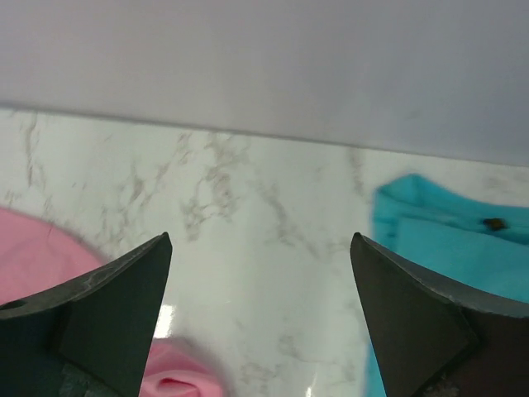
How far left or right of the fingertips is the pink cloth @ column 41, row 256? The arm's lateral step to align the jaws with the pink cloth @ column 41, row 256 is 26.3 centimeters left.
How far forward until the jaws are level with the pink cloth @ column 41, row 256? The along-axis distance from the fingertips to the pink cloth @ column 41, row 256 works out to 11.8 centimeters.
